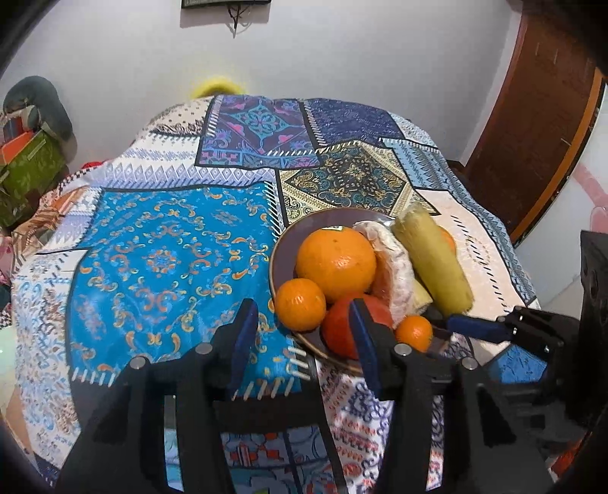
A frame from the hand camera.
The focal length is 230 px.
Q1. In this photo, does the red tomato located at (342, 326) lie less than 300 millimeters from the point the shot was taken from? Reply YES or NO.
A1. YES.

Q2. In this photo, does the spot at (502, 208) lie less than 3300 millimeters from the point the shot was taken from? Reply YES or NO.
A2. YES.

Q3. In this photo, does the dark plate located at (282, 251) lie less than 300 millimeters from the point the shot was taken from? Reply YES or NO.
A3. YES.

